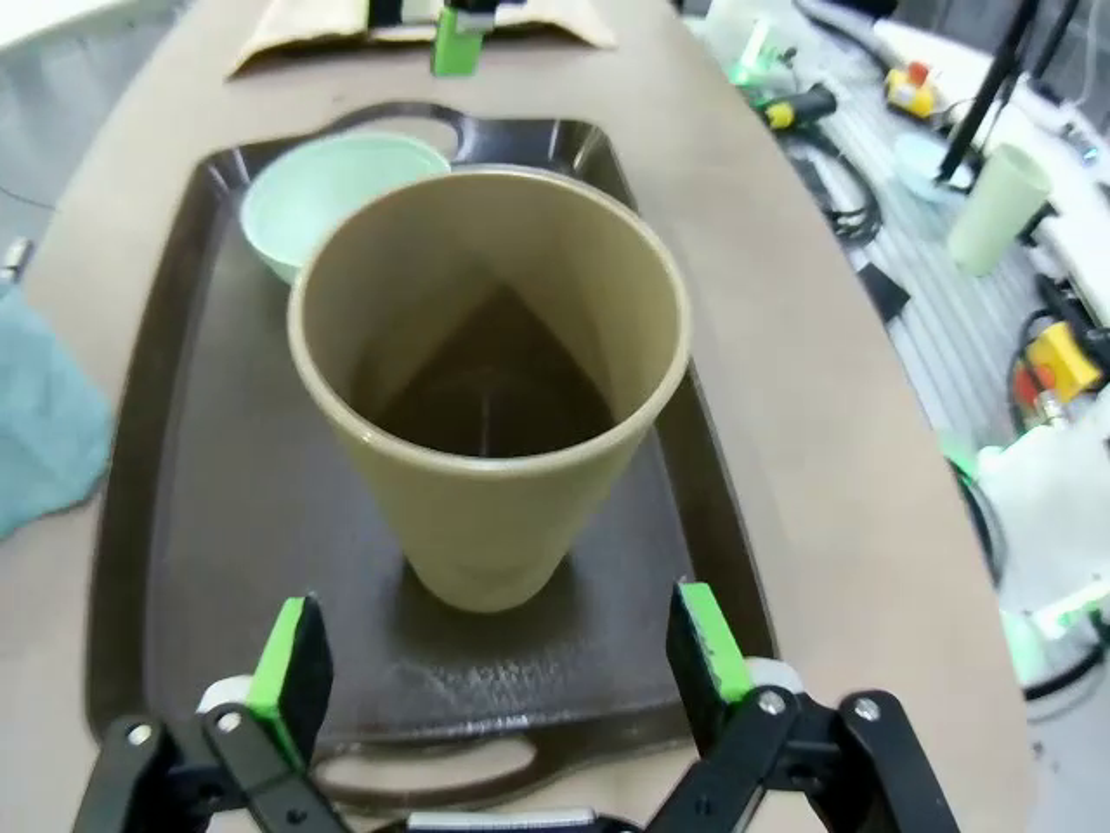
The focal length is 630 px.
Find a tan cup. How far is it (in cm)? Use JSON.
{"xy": [488, 268], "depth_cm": 18.0}
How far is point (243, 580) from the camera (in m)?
0.25
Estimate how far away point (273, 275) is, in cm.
34.3
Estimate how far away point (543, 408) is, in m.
0.24
